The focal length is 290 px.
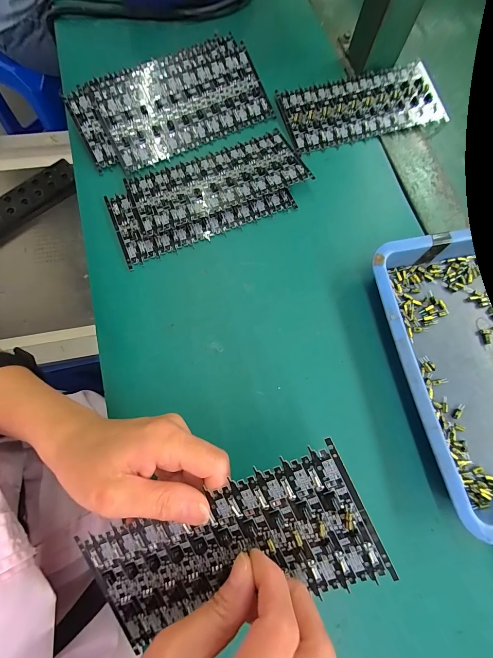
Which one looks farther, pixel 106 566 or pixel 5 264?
pixel 5 264

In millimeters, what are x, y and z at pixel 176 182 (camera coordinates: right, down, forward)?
(-67, -141, 275)

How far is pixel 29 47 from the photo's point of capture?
0.666 meters

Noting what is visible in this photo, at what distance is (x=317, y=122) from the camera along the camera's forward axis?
0.296 meters

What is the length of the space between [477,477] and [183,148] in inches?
14.96

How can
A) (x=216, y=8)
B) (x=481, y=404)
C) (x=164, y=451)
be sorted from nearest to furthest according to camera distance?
(x=164, y=451), (x=481, y=404), (x=216, y=8)

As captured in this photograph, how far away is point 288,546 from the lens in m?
0.155

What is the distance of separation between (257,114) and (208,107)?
0.166 ft

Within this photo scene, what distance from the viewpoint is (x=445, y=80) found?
0.353 m

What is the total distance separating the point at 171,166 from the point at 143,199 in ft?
0.169

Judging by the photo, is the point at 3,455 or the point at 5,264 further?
the point at 5,264

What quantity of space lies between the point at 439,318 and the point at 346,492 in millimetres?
171

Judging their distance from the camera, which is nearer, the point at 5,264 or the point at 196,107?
the point at 196,107

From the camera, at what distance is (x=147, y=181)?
0.911ft

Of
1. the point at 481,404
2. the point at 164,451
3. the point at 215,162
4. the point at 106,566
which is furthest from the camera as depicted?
the point at 215,162

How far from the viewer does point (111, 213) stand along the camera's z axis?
0.271m

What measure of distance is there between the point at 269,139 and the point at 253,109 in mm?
40

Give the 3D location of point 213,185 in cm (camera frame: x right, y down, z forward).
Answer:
(-3.1, -13.4, 26.8)

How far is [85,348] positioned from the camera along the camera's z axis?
0.413 m

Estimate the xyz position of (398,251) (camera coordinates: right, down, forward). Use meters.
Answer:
(0.124, -0.063, 0.235)

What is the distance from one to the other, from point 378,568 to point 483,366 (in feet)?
0.570

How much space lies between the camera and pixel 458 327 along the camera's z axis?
24.0 cm

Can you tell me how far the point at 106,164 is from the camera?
0.284 m
